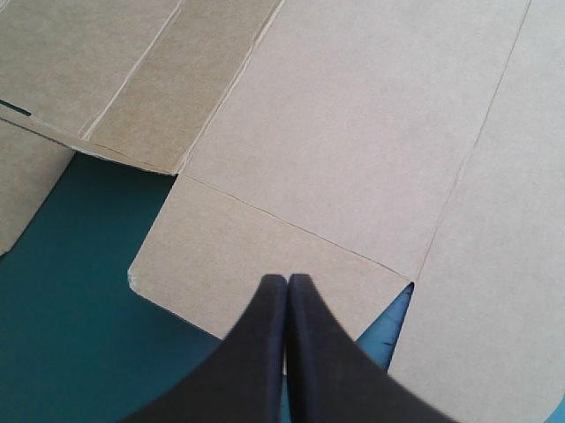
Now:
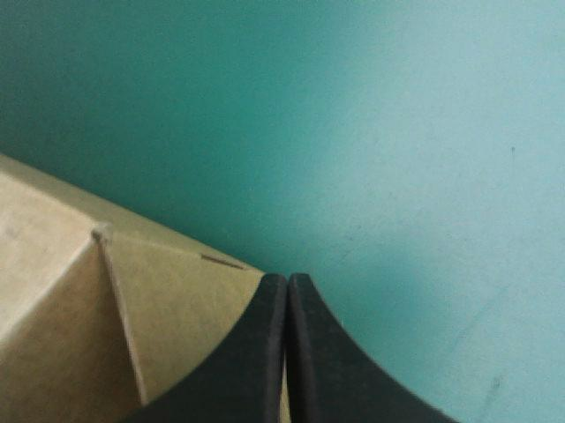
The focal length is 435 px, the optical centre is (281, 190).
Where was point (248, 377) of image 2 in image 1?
on the gripper
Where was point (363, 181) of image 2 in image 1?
out of view
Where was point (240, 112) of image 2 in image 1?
out of view
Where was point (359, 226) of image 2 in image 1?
out of view
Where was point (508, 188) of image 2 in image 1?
out of view
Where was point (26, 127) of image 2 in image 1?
out of view
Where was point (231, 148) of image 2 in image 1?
out of view
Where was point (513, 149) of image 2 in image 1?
out of view
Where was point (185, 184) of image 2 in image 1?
out of view
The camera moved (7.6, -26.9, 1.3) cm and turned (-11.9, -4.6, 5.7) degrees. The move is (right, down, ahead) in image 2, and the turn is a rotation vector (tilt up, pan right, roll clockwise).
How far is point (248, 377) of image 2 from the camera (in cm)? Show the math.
Same point in image 1: it moves with the camera, so can't triangulate
Estimated depth ≈ 7.1 cm
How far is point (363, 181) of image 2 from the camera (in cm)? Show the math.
Same point in image 1: out of view, so can't triangulate
Estimated depth ≈ 29.8 cm
